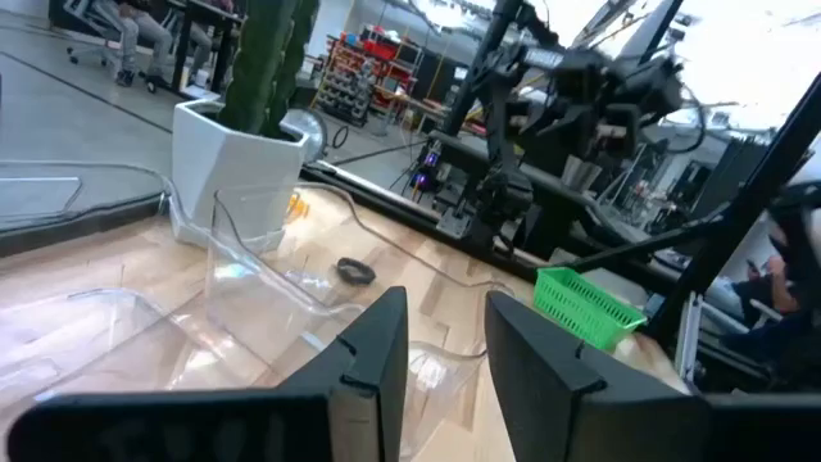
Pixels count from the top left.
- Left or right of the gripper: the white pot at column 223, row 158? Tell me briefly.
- Hmm, left.
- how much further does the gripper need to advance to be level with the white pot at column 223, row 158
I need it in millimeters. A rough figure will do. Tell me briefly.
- The white pot at column 223, row 158: 321 millimeters.
